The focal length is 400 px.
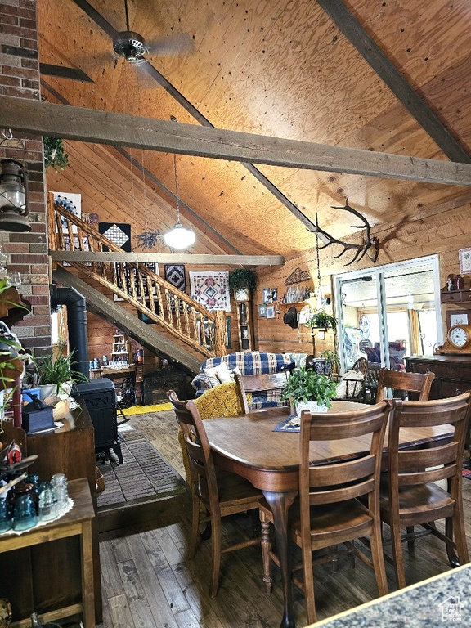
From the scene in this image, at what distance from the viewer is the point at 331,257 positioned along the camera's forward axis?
258 inches

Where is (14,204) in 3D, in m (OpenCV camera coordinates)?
(-1.20, -0.59, 2.17)

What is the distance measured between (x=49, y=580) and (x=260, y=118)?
4807 mm

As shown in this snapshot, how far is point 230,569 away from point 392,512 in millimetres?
1053

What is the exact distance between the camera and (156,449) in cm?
459

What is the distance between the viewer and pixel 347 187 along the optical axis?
5.19 m

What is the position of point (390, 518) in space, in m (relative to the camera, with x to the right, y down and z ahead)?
(0.77, 1.01, 1.97)

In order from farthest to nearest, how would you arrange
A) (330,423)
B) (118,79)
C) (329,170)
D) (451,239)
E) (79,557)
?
(118,79), (451,239), (329,170), (79,557), (330,423)

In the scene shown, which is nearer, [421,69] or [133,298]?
[421,69]

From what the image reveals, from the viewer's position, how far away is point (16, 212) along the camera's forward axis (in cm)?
218

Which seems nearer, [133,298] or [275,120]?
[275,120]

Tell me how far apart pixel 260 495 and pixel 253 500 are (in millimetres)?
46

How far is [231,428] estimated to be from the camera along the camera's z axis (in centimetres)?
252

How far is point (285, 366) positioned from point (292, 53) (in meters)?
3.28

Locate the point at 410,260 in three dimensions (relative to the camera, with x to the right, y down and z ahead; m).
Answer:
(2.23, -0.69, 5.11)

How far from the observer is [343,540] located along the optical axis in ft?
6.02

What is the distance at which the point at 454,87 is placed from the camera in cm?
339

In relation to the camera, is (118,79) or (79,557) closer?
(79,557)

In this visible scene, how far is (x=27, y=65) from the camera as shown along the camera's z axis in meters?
2.85

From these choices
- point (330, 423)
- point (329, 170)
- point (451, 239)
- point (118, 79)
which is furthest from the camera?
point (118, 79)

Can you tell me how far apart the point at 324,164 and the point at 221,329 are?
154 inches

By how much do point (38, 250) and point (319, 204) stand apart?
4094mm

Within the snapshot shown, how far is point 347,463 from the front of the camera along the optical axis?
5.90ft
